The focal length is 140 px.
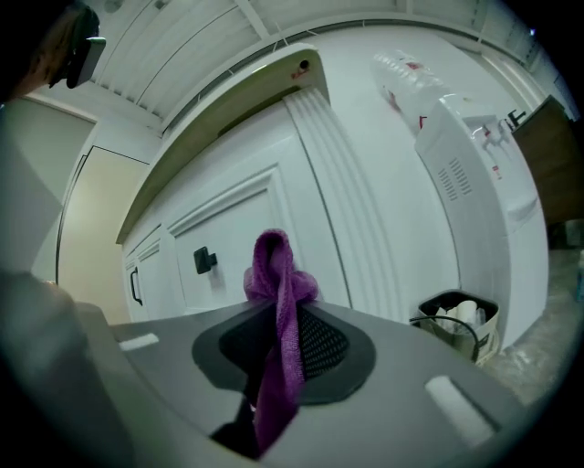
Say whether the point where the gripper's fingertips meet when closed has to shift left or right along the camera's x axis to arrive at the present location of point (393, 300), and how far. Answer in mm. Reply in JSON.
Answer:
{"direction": "right", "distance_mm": 100}

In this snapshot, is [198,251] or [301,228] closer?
[301,228]

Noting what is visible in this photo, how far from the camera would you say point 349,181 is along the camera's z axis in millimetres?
123

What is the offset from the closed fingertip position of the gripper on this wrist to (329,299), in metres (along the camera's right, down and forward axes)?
(0.042, 0.009, 0.010)

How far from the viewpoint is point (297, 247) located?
12.9 centimetres

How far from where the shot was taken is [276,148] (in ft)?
0.480

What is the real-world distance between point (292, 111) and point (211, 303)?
0.288 metres

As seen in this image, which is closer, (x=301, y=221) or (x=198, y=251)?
(x=301, y=221)

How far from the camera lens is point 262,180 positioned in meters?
0.147

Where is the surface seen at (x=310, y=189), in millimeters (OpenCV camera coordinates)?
(18, -40, 130)

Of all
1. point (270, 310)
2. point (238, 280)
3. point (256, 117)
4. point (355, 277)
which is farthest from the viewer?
point (256, 117)

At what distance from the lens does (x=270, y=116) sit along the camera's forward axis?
16.5 centimetres

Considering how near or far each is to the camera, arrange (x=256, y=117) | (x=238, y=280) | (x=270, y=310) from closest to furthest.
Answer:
(x=270, y=310)
(x=238, y=280)
(x=256, y=117)

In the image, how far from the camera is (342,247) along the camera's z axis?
0.121 metres

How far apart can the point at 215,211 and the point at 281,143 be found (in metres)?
0.119

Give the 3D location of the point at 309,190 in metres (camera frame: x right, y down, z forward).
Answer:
(0.018, -0.039, 0.130)

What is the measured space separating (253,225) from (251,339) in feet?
0.357

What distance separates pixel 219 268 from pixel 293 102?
0.249 metres

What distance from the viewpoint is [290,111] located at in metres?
0.153

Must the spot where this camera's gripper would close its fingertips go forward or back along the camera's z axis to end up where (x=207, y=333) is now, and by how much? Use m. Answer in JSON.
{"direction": "back", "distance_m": 0.056}

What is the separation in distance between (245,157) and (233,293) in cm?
17.7

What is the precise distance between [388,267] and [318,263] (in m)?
0.064

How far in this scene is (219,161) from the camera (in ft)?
0.615

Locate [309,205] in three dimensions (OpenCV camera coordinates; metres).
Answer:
(0.017, -0.025, 0.129)

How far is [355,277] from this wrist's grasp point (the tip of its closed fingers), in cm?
6.6

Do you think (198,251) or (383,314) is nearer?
(383,314)

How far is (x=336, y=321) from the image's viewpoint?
6.4cm
